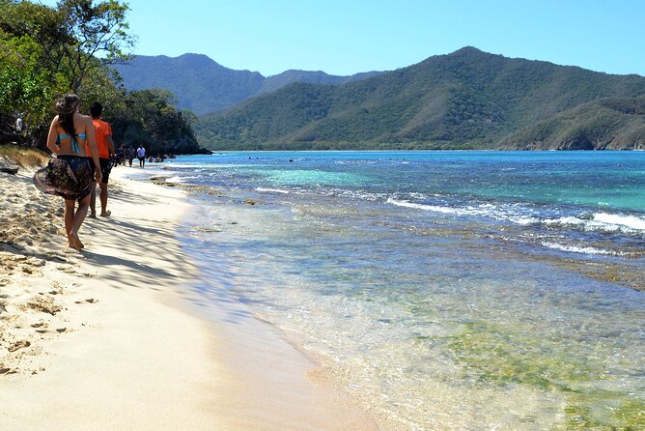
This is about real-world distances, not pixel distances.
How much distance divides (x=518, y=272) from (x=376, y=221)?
23.6 ft

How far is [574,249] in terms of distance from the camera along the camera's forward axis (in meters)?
11.9

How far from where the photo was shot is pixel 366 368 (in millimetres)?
4812

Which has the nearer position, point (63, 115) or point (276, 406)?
point (276, 406)

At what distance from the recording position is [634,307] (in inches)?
277

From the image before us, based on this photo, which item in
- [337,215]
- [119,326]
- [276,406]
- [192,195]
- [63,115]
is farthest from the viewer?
[192,195]

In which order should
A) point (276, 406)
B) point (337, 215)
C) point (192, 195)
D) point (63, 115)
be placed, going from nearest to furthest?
point (276, 406)
point (63, 115)
point (337, 215)
point (192, 195)

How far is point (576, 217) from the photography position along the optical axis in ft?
60.4

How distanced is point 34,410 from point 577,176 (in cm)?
5163

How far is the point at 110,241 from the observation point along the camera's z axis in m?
9.27

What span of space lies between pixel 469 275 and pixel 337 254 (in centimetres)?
254

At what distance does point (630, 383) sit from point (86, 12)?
33350 millimetres

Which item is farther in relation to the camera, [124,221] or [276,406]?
[124,221]

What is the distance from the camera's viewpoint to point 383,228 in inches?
574

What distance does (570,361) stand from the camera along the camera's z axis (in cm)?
504

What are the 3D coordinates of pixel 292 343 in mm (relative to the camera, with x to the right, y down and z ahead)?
(-285, 1197, 5426)

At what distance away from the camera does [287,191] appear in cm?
2970

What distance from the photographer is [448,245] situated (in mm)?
11758

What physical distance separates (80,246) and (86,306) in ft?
8.79

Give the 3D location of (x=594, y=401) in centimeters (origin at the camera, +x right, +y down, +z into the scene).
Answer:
(198, 135, 422)

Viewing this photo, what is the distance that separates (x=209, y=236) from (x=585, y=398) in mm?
9416

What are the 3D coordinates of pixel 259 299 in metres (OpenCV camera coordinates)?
(-0.78, 1.03, 7.16)
